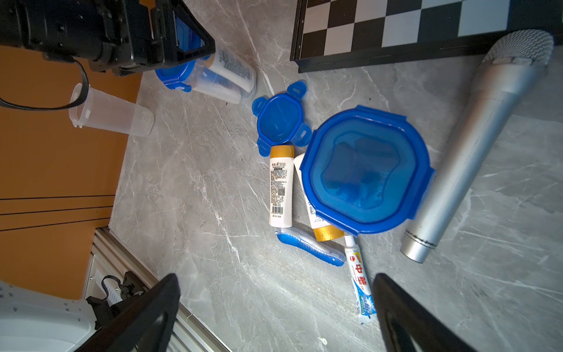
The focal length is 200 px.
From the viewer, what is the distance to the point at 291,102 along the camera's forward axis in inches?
12.69

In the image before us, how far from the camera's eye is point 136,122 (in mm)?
480

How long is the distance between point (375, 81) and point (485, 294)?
0.263 metres

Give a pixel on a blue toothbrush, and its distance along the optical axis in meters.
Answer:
(308, 245), 0.291 meters

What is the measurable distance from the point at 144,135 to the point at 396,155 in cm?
57.5

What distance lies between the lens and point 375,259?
26.2 centimetres

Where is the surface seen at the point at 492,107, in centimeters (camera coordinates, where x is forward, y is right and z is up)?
(19.2, 21.2, 5.8)

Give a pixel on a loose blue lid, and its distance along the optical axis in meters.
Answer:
(282, 117), 0.329 meters

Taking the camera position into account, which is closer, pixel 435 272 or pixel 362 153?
pixel 362 153

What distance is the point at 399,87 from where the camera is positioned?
0.858ft

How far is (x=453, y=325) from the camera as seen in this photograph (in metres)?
0.222

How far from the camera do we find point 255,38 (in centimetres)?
37.7

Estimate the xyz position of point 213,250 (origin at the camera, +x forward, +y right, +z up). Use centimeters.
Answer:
(39.2, -12.3, -14.6)

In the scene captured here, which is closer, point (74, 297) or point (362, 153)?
point (362, 153)

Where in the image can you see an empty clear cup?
[113, 113]

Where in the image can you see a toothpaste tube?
(360, 283)

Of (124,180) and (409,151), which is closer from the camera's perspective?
(409,151)

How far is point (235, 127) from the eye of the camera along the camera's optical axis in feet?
1.267

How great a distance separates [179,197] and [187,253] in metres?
0.116

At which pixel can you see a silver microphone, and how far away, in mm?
(487, 137), 193 mm

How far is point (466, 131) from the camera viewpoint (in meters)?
0.205

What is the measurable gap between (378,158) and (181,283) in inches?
18.28
